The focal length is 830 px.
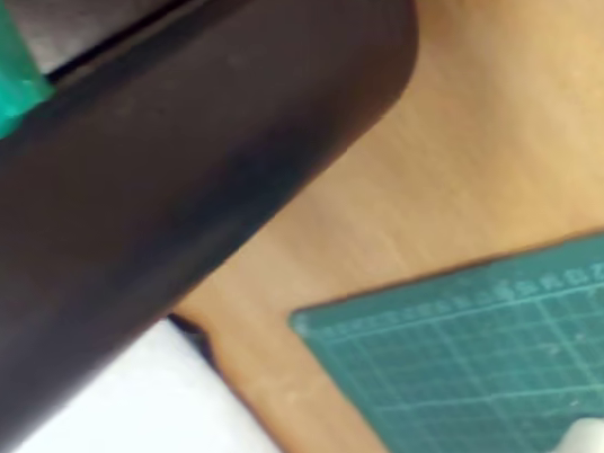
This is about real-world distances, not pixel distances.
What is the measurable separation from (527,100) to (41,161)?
220 mm

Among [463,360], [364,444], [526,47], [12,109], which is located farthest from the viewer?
[364,444]

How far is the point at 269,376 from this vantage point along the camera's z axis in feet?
2.03

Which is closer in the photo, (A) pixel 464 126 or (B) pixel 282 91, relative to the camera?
(B) pixel 282 91

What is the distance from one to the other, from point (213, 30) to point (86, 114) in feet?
0.16

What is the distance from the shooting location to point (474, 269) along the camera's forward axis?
0.42m

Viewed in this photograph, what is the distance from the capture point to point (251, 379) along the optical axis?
63.9 cm

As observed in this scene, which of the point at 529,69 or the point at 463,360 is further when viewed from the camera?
the point at 463,360

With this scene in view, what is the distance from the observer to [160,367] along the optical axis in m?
0.63

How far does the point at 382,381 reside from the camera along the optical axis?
1.727ft

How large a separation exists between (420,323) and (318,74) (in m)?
0.23

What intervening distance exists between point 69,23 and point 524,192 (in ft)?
0.77

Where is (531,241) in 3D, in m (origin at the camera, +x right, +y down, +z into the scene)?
(0.107, 0.007, 0.391)

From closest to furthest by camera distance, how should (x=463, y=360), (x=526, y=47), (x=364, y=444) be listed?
1. (x=526, y=47)
2. (x=463, y=360)
3. (x=364, y=444)

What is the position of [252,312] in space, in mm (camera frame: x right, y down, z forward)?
(-34, 60, 581)

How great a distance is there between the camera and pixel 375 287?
48.2cm

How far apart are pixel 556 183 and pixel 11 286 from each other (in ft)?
0.81

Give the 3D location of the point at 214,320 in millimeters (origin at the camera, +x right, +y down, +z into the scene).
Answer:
(-65, 69, 620)

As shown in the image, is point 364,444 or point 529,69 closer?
point 529,69

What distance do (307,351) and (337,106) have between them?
1.013ft

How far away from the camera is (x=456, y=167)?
39.3 cm

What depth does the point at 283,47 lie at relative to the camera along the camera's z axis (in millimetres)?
258

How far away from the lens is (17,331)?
19.8 centimetres
